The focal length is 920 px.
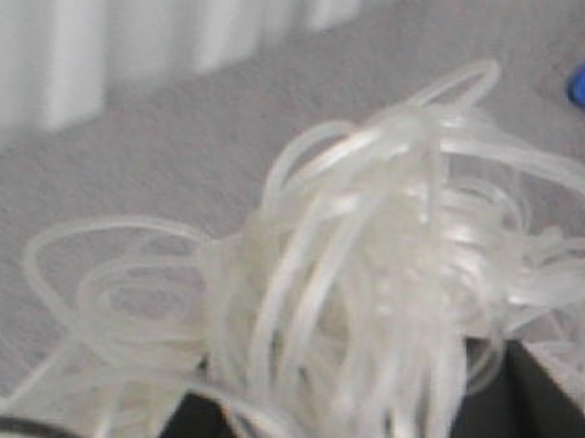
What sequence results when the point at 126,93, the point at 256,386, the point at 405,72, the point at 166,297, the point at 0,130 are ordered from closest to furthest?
the point at 256,386 < the point at 166,297 < the point at 0,130 < the point at 126,93 < the point at 405,72

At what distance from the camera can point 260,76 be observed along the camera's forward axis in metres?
0.780

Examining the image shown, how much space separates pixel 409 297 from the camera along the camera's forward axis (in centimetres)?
10.4

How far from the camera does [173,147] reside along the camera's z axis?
27.42 inches

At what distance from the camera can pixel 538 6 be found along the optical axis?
95.9 centimetres

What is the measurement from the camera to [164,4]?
680 millimetres

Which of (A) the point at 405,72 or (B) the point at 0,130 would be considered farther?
(A) the point at 405,72

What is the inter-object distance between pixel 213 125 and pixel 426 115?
1.990 ft

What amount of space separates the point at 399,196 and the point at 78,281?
50.2 centimetres

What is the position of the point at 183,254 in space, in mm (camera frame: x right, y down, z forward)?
(-72, 23, 618)

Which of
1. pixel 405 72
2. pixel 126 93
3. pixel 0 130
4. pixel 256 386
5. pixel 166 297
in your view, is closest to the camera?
pixel 256 386

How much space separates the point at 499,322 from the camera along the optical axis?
11.3 cm

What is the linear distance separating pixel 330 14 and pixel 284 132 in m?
0.148

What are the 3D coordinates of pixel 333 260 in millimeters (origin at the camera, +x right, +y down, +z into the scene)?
(5, 5, 104)

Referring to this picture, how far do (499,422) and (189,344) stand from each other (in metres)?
0.089

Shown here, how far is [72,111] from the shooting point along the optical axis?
0.667 metres

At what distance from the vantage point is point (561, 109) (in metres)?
0.827

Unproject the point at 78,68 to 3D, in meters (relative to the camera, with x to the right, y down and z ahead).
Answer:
(-0.146, -0.104, 0.646)

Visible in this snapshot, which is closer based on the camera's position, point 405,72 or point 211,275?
point 211,275

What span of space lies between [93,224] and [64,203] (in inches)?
1.20

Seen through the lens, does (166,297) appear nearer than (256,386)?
No

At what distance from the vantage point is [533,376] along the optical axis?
0.333 ft
